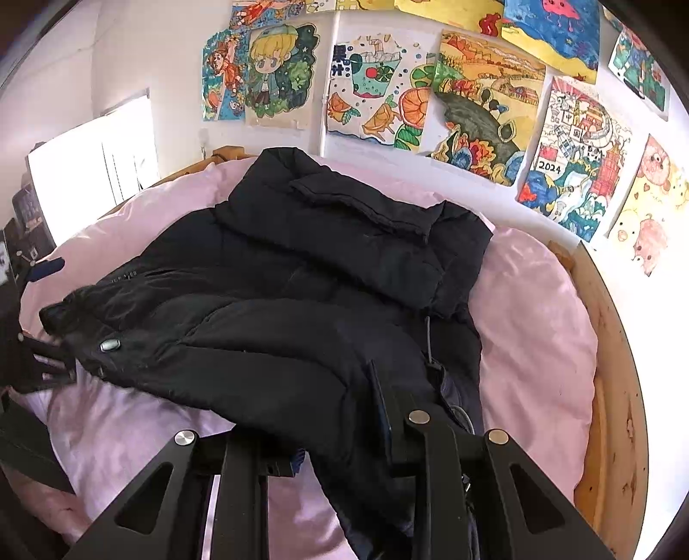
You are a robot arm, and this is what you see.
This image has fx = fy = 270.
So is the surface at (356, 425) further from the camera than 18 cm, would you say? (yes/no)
no

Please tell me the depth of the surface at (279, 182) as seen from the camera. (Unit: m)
0.476 m

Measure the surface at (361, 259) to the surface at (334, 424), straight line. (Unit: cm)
31.3 cm

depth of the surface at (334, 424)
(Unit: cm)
7.9 cm

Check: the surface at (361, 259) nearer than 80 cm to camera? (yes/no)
yes

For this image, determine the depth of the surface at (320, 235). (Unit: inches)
15.3 in

